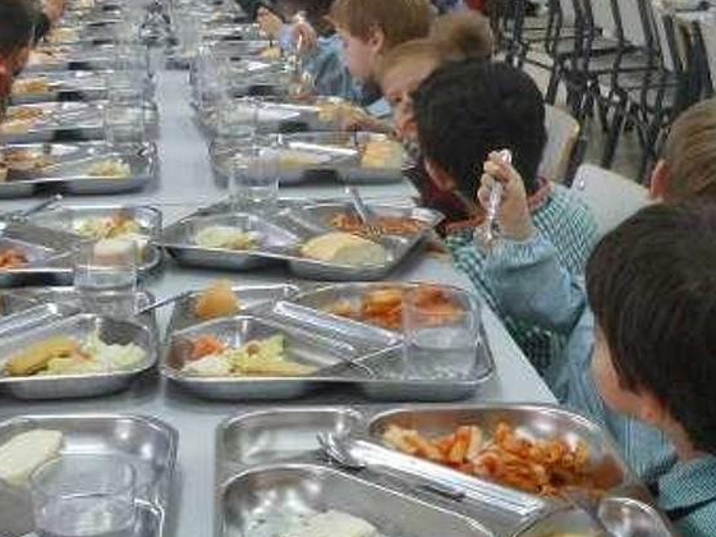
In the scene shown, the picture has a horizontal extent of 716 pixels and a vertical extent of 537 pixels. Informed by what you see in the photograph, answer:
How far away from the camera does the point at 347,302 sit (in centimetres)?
200

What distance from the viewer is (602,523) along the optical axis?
1.32m

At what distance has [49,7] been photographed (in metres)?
5.52

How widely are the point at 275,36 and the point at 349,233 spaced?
102 inches

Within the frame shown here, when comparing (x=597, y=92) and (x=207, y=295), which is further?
(x=597, y=92)

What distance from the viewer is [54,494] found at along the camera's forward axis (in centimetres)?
128

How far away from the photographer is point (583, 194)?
2.73 m

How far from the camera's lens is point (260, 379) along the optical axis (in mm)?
1654

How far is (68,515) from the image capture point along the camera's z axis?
1257 mm

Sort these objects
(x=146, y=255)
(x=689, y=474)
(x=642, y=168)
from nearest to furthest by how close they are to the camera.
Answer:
(x=689, y=474)
(x=146, y=255)
(x=642, y=168)

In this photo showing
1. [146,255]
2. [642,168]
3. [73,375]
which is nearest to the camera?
[73,375]

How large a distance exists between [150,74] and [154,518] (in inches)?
118

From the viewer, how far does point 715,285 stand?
125 cm

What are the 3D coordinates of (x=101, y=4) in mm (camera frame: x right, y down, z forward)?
(-1116, -1156, 5983)

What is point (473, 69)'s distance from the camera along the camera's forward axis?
7.79 feet

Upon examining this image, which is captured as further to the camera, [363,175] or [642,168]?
[642,168]

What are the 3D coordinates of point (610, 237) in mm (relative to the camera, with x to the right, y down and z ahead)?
(240, -30, 1376)

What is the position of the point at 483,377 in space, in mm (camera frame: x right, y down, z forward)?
(146, 128, 1668)

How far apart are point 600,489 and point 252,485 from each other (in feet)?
1.14

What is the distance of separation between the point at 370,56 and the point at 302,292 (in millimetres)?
2017

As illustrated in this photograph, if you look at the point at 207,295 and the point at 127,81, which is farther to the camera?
the point at 127,81

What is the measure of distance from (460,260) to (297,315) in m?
0.38

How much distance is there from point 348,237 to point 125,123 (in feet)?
3.74
